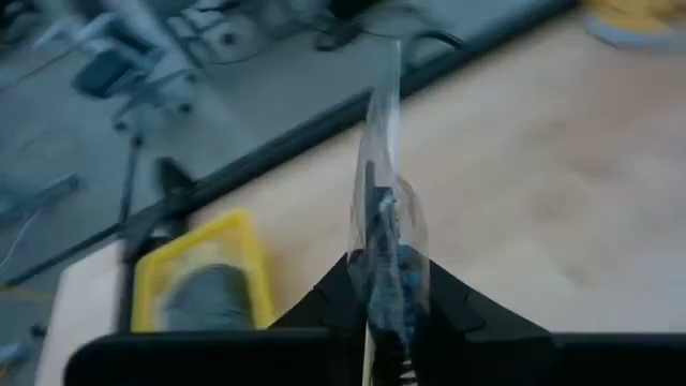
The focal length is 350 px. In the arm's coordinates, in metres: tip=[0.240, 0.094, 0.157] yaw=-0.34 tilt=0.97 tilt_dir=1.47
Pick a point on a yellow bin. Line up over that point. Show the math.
Yellow bin: pixel (222, 242)
Going straight down, the gripper lands at: (443, 351)
Error right in the picture: about -0.178 m
Error up in the picture: about 0.095 m
Picture right, in the arm's axes = (cos(yaw), sin(yaw)) = (cos(-0.34), sin(-0.34)) = (0.943, -0.333)
Picture up, in the arm's axes = (-sin(yaw), cos(yaw)) = (0.333, 0.943)
Move = error right * picture right + error up * picture up = -0.178 * (0.943, -0.333) + 0.095 * (0.333, 0.943) = (-0.136, 0.149) m
Target = tip + move = (0.240, 0.094) + (-0.136, 0.149) = (0.104, 0.243) m
Length of the move = sqrt((-0.136)^2 + 0.149^2) = 0.202 m
Lined up before moving (within 0.02 m)? 0.202 >= 0.02, so no
